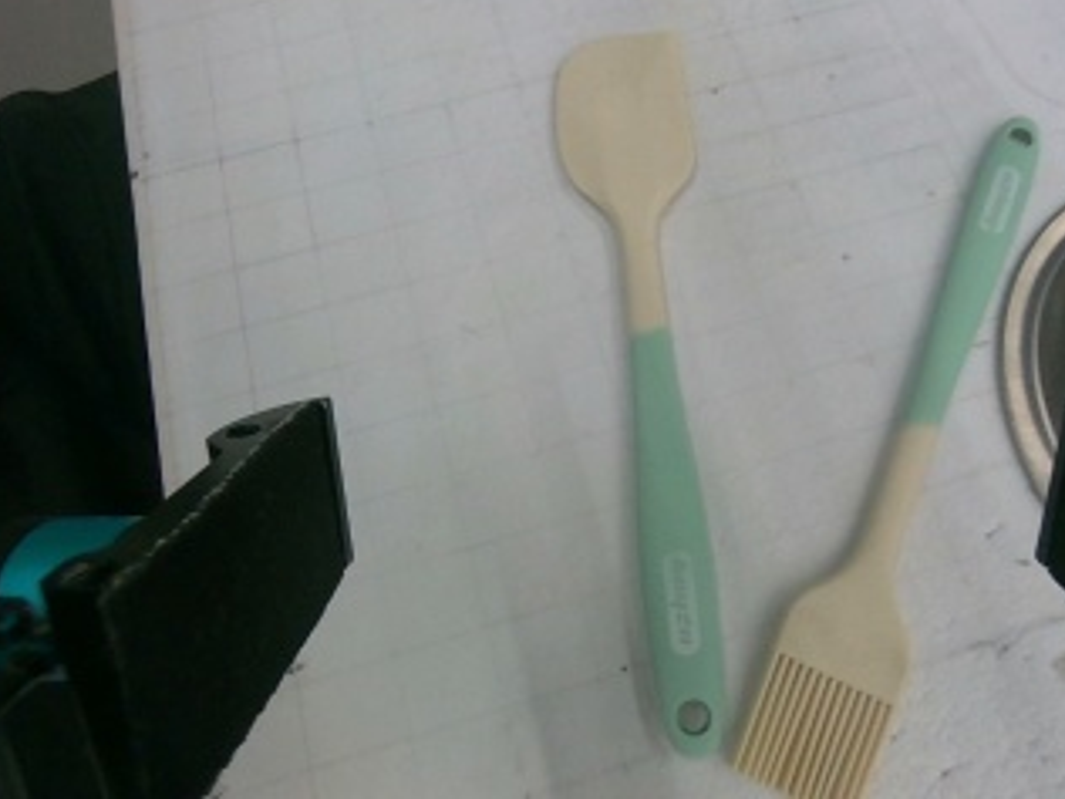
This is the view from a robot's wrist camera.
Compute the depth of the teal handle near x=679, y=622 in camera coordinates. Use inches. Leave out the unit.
7.1
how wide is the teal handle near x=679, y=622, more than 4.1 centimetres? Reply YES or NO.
NO.
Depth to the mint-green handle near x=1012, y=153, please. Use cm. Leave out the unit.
21.8
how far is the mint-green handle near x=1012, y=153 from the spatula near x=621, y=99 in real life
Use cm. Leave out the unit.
12.0
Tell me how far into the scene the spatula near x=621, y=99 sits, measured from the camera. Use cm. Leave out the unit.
23.1
